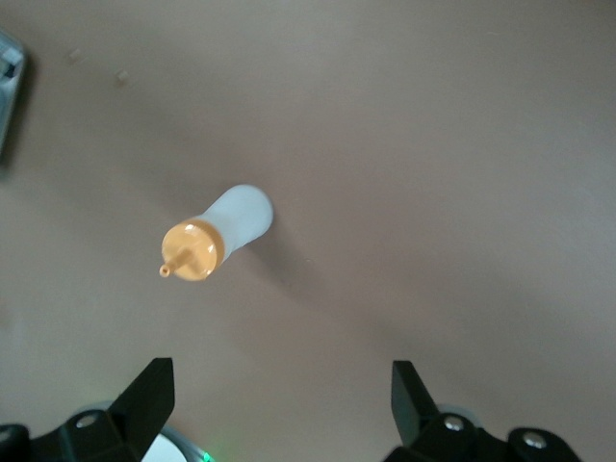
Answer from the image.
Quick one: fingertip distance to the bottle at x=197, y=244? In centimetres, please. Digits only.
18.2
